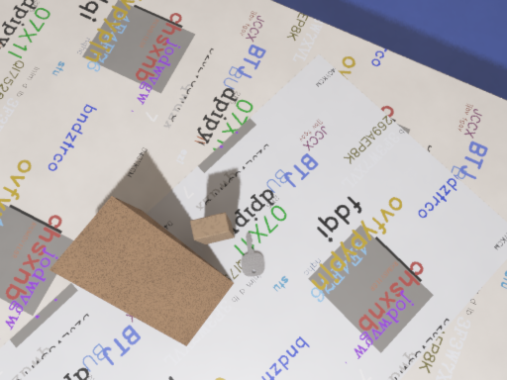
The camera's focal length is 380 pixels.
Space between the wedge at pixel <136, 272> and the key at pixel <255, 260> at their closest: 1.4 centimeters
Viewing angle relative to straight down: 11°
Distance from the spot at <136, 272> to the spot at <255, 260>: 12.5 centimeters
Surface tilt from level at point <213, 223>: 0°
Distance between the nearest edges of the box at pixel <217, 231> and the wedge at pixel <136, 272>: 1.4 centimeters
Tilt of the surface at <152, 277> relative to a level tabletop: 34°
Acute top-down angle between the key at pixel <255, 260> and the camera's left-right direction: 81°
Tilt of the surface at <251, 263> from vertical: 90°
